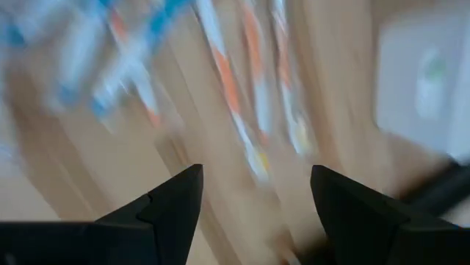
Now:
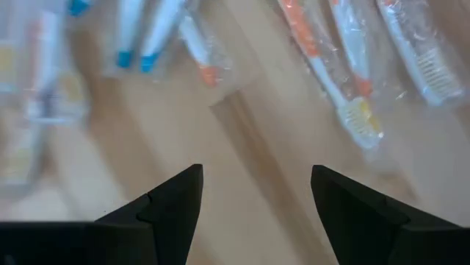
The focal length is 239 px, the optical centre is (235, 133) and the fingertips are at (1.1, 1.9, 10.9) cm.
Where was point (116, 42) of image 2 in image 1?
[62, 80]
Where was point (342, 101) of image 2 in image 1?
[250, 147]
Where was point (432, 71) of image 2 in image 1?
[300, 133]
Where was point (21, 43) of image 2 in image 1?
out of view
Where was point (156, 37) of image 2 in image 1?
[110, 83]
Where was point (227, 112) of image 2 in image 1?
[168, 150]
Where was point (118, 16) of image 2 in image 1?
[66, 54]
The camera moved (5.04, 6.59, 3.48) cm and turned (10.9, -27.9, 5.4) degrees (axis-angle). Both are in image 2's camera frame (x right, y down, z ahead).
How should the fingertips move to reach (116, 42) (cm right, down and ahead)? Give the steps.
Same point in image 1: (62, 80)
Lens distortion: small
With the camera's turn undone = (62, 80) rotated by (-10.9, 27.9, -5.4) degrees = (202, 141)
Parallax in y = 141 - 42 = 99 px
Pixels from centre = 141 - 133 = 8 px
Depth = (focal length * move down - pixels from centre * move ahead) / parallax = (239 * 6.59 - 8 * 3.48) / 99 = (1575.01 - 27.84) / 99 = 1547.17 / 99 = 15.6 cm
Right of the camera = (x - centre x) * depth / focal length = (116 - 235) * 15.6 / 239 = -7.8 cm
Down from the camera = (y - centre y) * depth / focal length = (42 - 133) * 15.6 / 239 = -5.9 cm
From the fingertips = (right, down, depth) - fingertips = (-7.8, -5.9, 15.6) - (1.1, 1.9, 10.9) = (-8.9, -7.8, 4.7) cm
Would closing now pinch that exact spot? no
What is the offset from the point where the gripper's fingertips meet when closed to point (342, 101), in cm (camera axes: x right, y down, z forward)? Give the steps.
Same point in image 1: (250, 147)
Lens distortion: small
With the camera's turn undone = (250, 147) rotated by (-10.9, 27.9, -5.4) degrees = (389, 193)
Parallax in y = 193 - 101 = 92 px
Pixels from centre = 193 - 133 = 60 px
Depth = (focal length * move down - pixels from centre * move ahead) / parallax = (239 * 6.59 - 60 * 3.48) / 92 = (1575.01 - 208.8) / 92 = 1366.21 / 92 = 14.9 cm
Right of the camera = (x - centre x) * depth / focal length = (342 - 235) * 14.9 / 239 = 6.7 cm
Down from the camera = (y - centre y) * depth / focal length = (101 - 133) * 14.9 / 239 = -2.0 cm
From the fingertips = (right, down, depth) - fingertips = (6.7, -2.0, 14.9) - (1.1, 1.9, 10.9) = (5.6, -3.9, 4.0) cm
Would closing now pinch that exact spot? no
